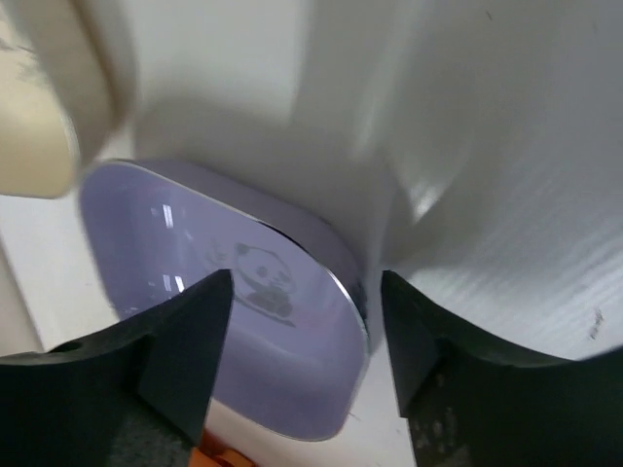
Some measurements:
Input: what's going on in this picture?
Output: a dark two-fingered gripper is over a purple dish with a panda drawing on it, with a cream dish and something orange partly in view on a pale surface.
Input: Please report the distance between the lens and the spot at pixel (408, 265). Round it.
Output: 15 cm
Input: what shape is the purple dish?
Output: a rectangle with rounded corners
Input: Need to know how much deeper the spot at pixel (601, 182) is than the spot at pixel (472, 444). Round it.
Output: 4 cm
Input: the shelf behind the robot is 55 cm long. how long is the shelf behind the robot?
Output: the shelf is 55 cm long.
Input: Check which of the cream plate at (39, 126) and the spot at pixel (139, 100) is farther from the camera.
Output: The cream plate at (39, 126)
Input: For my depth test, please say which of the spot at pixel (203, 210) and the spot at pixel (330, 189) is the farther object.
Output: The spot at pixel (203, 210)
